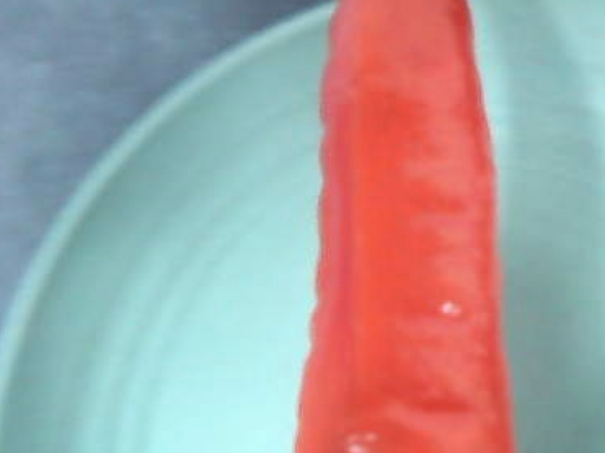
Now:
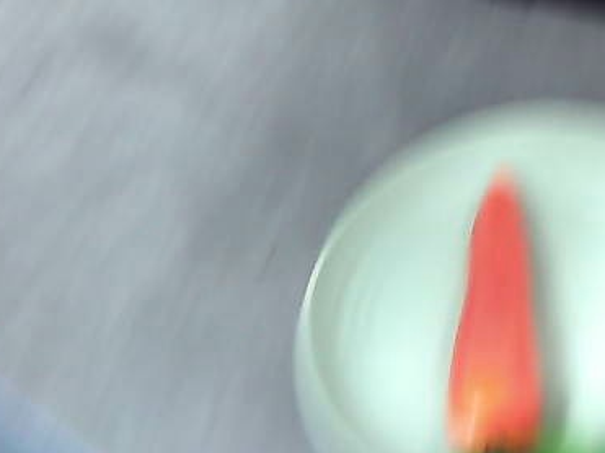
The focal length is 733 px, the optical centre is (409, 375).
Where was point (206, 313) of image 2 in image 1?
out of view
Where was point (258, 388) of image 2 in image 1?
out of view
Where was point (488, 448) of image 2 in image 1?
out of view
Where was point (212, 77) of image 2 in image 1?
out of view
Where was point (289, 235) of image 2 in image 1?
out of view
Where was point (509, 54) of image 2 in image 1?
out of view
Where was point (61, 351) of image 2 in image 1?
out of view
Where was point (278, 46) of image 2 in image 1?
out of view
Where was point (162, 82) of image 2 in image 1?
out of view
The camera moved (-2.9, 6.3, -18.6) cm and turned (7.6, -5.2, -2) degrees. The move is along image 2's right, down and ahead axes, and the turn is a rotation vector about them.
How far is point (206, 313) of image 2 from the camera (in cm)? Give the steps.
Match in image 1: out of view, so can't triangulate
Estimated depth ~ 39.7 cm
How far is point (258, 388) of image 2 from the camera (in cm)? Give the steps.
Match in image 1: out of view, so can't triangulate
Estimated depth ~ 37.3 cm
